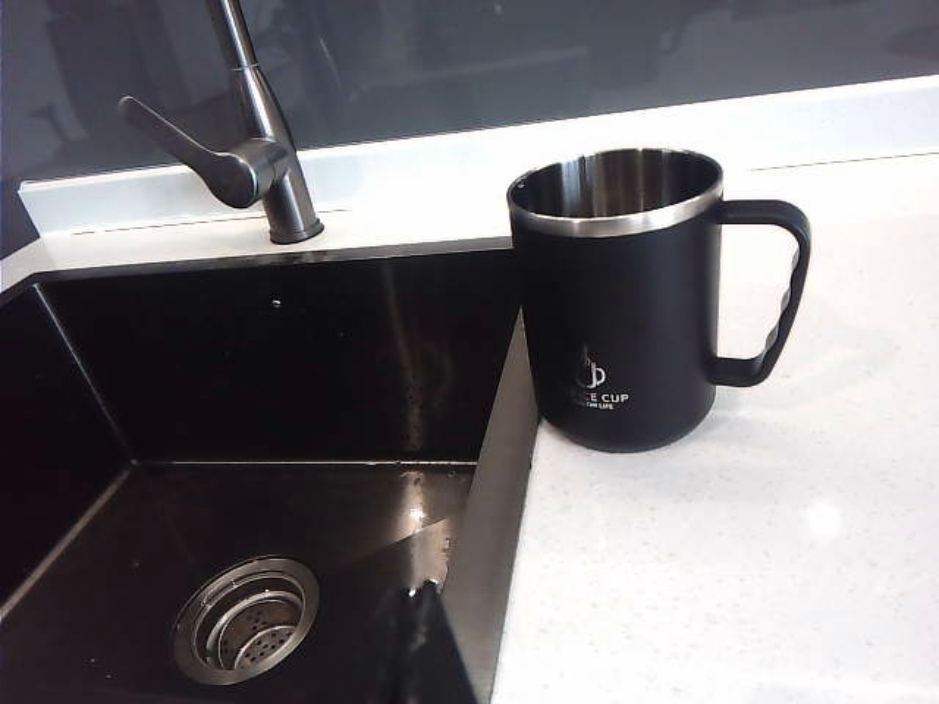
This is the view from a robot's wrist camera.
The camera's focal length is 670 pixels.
direction to move the sink at (x=279, y=439) to reach the mug at (x=622, y=299), left or right: right
For the sink at (x=279, y=439) versus the mug at (x=622, y=299) in the camera frame, the vertical direction is down.
To be in the horizontal centre of the wrist-camera image, the worktop at (x=762, y=558) would need to be nudged to the left.
